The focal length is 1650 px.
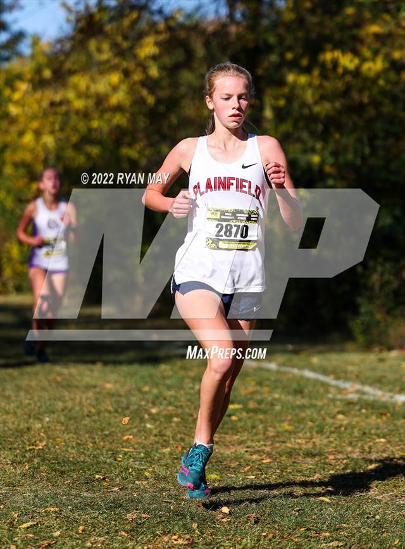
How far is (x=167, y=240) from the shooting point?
2941 centimetres

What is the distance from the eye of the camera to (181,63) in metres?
30.9

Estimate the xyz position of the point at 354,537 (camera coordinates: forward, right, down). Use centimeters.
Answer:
(806, 74, 128)

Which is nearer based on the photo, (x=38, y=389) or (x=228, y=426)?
(x=228, y=426)

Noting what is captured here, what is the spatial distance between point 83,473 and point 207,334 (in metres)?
2.16

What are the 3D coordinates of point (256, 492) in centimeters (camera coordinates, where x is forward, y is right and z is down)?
(979, 32, 129)

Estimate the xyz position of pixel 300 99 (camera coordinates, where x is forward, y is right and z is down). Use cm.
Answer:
(2734, 163, -291)

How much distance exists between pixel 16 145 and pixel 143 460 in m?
29.4

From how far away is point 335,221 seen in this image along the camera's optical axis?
25580mm

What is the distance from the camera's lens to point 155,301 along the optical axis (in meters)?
31.5

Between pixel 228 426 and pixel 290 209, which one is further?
pixel 228 426

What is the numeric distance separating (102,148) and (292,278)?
847cm

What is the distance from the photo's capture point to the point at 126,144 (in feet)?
109

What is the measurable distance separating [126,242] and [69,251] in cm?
225

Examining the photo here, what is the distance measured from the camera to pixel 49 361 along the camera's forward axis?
20164 mm

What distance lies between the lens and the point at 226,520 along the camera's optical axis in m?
8.47

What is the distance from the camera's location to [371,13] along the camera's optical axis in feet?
78.1

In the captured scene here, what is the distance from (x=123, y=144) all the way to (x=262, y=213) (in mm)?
24631

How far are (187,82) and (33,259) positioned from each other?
14079 millimetres

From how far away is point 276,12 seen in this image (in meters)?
27.5

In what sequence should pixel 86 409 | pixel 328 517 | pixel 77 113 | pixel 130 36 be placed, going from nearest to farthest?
pixel 328 517
pixel 86 409
pixel 130 36
pixel 77 113

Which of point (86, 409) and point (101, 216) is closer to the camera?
point (86, 409)

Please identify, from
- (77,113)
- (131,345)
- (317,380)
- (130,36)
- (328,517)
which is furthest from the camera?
(77,113)
